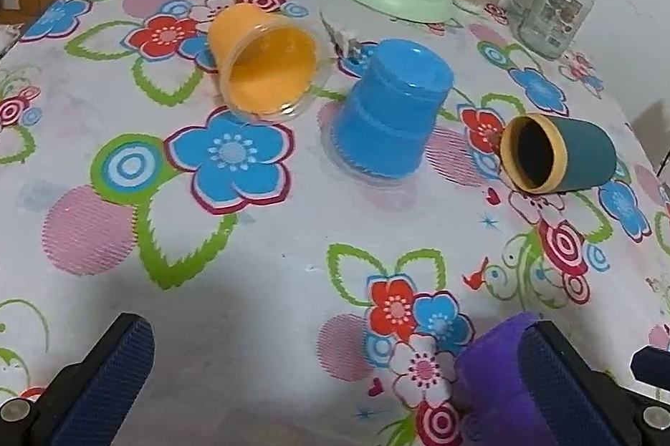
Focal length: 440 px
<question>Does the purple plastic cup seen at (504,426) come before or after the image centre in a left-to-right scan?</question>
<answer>after</answer>
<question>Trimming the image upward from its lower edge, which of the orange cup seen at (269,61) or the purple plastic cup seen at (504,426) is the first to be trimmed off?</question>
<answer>the purple plastic cup</answer>
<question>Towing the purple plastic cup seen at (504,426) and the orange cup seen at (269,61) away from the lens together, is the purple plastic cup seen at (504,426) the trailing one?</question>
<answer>yes</answer>
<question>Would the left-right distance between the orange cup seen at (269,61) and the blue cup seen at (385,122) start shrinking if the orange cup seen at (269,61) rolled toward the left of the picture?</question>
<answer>no</answer>
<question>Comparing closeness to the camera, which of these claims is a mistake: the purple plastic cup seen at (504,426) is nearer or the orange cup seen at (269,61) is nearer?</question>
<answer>the orange cup is nearer</answer>
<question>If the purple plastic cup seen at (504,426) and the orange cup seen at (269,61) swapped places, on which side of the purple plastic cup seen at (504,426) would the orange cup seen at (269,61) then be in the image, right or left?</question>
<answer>right</answer>
